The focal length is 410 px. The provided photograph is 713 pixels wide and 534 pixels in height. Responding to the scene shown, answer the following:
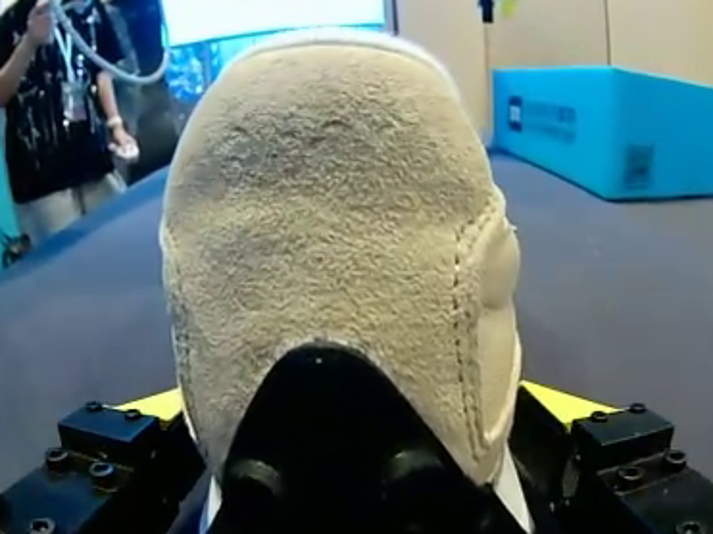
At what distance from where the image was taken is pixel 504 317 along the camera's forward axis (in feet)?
0.216

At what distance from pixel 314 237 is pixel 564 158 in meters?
0.492

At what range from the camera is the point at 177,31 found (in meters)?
1.556

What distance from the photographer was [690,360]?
5.56 inches

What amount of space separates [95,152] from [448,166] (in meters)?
1.317

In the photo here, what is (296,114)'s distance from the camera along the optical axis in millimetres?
46

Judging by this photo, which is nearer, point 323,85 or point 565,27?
point 323,85

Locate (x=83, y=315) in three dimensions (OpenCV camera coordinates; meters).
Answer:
(-0.181, 0.035, 0.224)

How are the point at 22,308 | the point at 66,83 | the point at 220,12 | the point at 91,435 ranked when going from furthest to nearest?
the point at 220,12
the point at 66,83
the point at 22,308
the point at 91,435

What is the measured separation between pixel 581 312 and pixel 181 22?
79.65 inches

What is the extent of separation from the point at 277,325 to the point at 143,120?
7.769ft

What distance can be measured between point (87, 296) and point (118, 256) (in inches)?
3.03

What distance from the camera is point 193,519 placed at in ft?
0.337

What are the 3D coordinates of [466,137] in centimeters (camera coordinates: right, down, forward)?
(1.4, -1.7, 5.0)

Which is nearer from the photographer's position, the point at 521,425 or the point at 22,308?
the point at 521,425

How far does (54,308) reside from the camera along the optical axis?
0.765 ft

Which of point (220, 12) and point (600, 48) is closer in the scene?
point (220, 12)

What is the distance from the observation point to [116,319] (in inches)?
8.60

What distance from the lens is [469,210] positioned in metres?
0.051

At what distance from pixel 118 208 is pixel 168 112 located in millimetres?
1810

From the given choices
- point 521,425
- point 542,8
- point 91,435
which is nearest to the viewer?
point 91,435

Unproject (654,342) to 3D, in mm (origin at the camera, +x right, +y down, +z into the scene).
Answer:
(147, 40, 159)

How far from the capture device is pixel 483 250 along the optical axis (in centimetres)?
5.2
